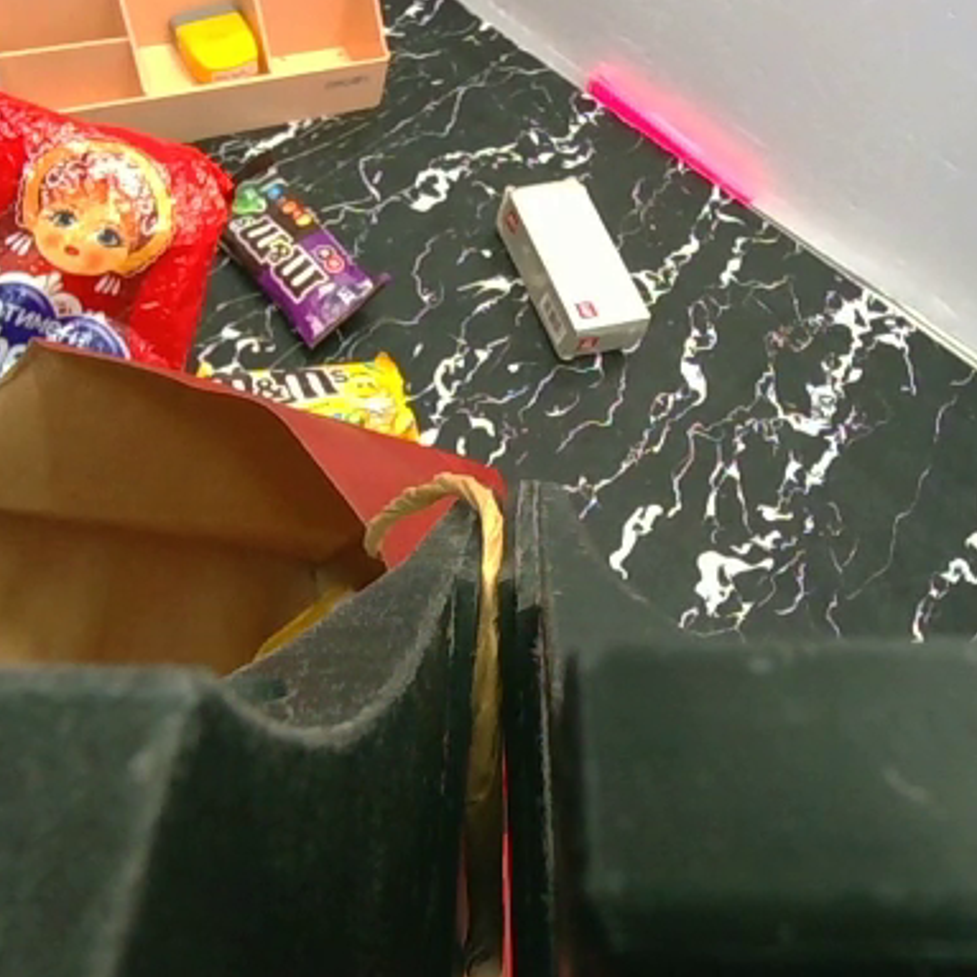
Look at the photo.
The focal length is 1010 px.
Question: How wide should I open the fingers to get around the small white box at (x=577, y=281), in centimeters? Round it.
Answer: ~6 centimeters

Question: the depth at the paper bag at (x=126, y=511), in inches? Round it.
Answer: ~11 inches

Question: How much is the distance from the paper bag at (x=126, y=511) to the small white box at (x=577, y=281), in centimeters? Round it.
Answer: ~39 centimeters

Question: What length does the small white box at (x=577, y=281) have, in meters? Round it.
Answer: ~0.12 meters

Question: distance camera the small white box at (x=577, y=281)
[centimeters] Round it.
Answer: ~62 centimeters

